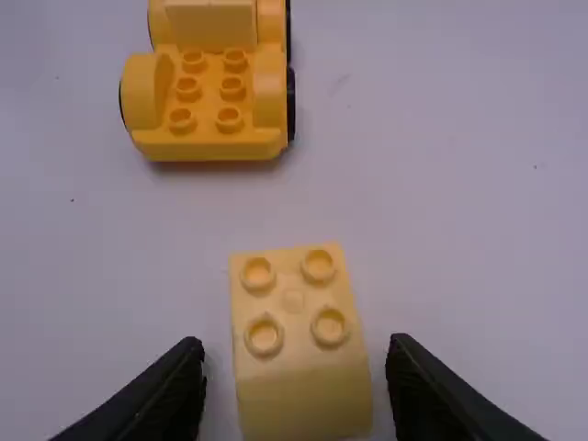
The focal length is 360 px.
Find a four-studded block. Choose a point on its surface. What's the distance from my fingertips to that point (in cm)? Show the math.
Where the fingertips would meet: at (297, 356), depth: about 9.5 cm
Four-studded block: at (294, 341), depth: about 8.8 cm
Forward = object depth - fingertip depth = 8.8 - 9.5 = -0.7 cm
Right of the fingertips: about -0.1 cm
Down from the fingertips: about -0.6 cm
Total distance = sqrt(forward^2 + right^2 + down^2) = sqrt((-0.7)^2 + (-0.1)^2 + (-0.6)^2) = 0.9 cm
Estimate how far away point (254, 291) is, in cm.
9.6
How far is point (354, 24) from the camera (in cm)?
18.7
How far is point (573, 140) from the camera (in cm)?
14.8
